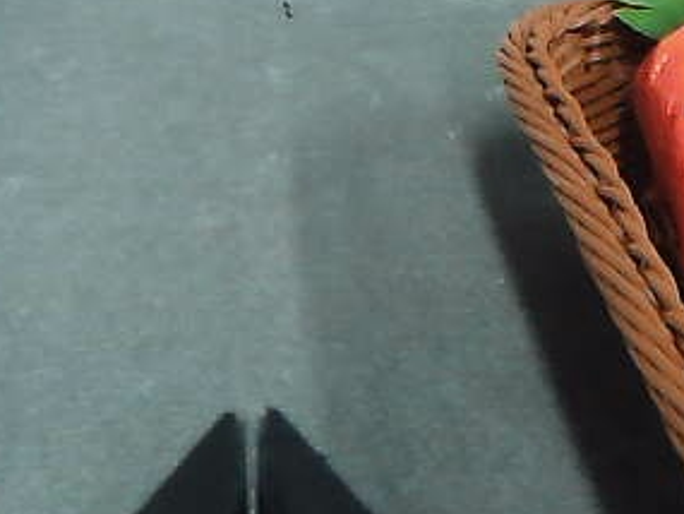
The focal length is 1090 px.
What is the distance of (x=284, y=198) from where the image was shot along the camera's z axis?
14.33 inches

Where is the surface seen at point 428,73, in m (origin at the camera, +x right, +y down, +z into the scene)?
(0.034, -0.073, 0.432)

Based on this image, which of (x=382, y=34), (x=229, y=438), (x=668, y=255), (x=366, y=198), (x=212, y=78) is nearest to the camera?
(x=229, y=438)

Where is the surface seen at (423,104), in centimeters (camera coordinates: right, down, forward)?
(3.1, -5.8, 41.3)

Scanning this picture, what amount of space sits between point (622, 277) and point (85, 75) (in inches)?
10.30

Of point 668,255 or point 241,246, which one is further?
point 241,246

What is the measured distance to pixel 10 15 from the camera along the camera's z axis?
1.532 ft

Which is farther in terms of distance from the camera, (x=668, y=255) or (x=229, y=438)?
(x=668, y=255)

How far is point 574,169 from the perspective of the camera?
263 mm

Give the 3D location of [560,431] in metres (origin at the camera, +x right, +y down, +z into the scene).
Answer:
(0.055, 0.044, 0.286)

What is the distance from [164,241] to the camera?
0.343 m

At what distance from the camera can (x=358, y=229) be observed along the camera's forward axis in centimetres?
35.1

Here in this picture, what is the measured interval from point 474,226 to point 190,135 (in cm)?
11.1

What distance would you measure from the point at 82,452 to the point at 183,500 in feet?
0.594

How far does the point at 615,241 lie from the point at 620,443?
0.064m

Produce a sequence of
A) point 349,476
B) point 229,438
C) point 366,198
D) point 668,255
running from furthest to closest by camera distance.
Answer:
point 366,198, point 668,255, point 349,476, point 229,438

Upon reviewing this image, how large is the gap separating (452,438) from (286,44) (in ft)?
0.722

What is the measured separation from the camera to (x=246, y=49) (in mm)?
445

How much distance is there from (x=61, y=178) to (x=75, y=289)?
61mm

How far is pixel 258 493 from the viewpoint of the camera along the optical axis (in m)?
0.109

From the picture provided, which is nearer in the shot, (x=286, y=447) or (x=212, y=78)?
(x=286, y=447)

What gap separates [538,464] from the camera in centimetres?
27.7

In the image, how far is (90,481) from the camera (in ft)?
0.881
